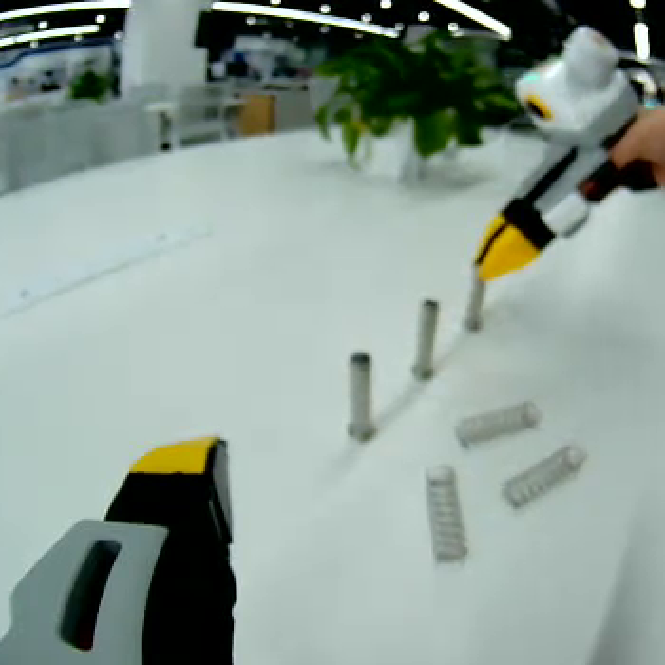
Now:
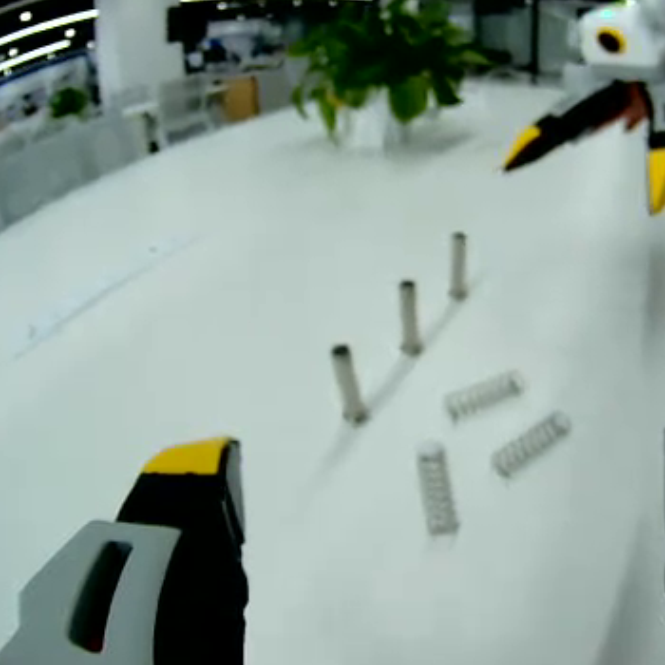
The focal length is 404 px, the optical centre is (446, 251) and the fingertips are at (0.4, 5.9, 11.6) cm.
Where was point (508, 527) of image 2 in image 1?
[516, 558]
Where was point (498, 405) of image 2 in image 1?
[510, 436]
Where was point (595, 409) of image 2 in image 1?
[606, 448]
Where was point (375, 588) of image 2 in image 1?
[374, 609]
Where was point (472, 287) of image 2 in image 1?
[486, 320]
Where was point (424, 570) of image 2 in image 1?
[429, 595]
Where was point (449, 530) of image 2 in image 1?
[456, 556]
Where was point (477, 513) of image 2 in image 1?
[486, 542]
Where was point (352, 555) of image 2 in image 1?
[351, 573]
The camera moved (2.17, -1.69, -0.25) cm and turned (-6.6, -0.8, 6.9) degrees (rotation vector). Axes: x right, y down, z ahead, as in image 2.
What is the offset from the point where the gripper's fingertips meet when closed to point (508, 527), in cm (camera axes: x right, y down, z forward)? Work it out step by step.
Match in image 1: (516, 558)
Lens distortion: too large to triangulate
Depth by eye ≈ 16.9 cm
Right of the camera ≈ 3.1 cm
Down from the camera ≈ 14.0 cm
From the fingertips = (right, down, depth) - fingertips = (3.1, 14.0, 16.9) - (0.4, 5.9, 11.6) = (2.7, 8.1, 5.3) cm
Between the fingers? no
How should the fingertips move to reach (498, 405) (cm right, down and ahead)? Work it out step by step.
Match in image 1: (510, 436)
Lens distortion: too large to triangulate
Depth by eye ≈ 24.3 cm
Right of the camera ≈ 3.3 cm
Down from the camera ≈ 9.8 cm
From the fingertips = (right, down, depth) - fingertips = (3.3, 9.8, 24.3) - (0.4, 5.9, 11.6) = (2.9, 3.9, 12.7) cm
Between the fingers? no
